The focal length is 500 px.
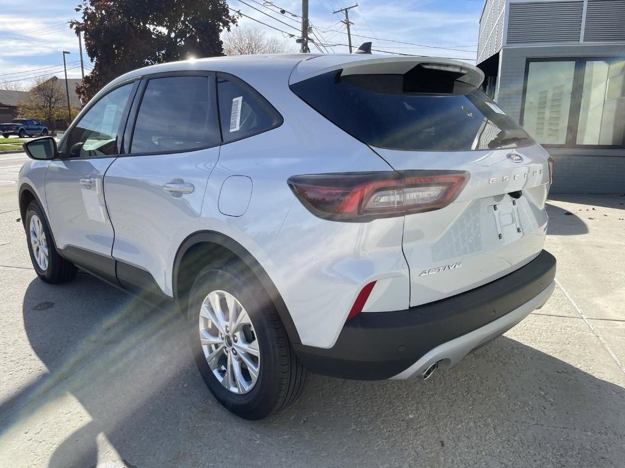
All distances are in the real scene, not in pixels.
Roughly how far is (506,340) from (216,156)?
91.4 inches

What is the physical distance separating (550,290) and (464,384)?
2.37 feet

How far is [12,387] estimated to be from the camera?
2.89 meters

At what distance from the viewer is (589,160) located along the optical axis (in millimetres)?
9898

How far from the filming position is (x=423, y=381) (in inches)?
113

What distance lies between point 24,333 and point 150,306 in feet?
2.95

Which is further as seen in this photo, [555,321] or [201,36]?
[201,36]

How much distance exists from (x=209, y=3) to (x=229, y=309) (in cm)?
1584

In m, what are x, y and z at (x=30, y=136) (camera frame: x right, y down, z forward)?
(-27.96, -9.66, 49.38)

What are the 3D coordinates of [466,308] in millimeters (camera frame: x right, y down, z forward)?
(653, 317, 2107)

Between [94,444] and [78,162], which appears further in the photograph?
[78,162]

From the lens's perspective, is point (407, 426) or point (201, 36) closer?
point (407, 426)

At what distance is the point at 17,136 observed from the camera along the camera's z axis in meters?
49.6

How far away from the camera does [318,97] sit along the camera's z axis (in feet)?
7.23

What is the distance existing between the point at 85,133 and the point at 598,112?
32.8 feet

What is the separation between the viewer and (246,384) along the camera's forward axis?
2.50 meters

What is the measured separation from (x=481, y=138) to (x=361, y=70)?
646 mm

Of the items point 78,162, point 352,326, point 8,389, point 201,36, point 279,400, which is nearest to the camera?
point 352,326

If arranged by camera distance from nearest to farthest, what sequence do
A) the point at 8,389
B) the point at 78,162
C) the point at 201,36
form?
1. the point at 8,389
2. the point at 78,162
3. the point at 201,36

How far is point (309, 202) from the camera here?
2.00 meters

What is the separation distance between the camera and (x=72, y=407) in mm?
2689

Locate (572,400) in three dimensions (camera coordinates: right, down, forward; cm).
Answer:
(141, 90, 270)

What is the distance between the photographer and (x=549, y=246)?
5684 millimetres
